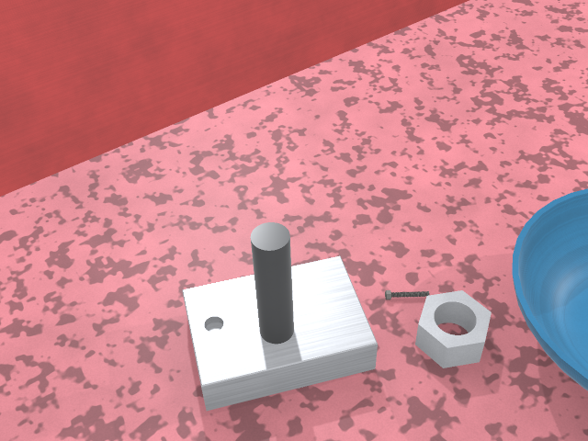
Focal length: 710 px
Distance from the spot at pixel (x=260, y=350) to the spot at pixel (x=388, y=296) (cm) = 8.0
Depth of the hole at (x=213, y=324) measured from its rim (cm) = 0.4
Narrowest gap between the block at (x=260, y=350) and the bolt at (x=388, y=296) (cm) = 1.9
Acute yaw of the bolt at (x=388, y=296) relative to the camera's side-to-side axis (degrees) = 1
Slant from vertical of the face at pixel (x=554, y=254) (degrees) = 46
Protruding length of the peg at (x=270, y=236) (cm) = 6.3
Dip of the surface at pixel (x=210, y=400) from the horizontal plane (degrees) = 90
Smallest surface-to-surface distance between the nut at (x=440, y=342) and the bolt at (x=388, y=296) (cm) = 1.1
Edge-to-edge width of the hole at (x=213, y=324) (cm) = 0.9
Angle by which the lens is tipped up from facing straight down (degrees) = 46
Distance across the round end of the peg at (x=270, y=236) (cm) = 1.6
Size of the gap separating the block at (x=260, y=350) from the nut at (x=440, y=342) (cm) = 2.4
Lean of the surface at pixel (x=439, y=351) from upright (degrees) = 0
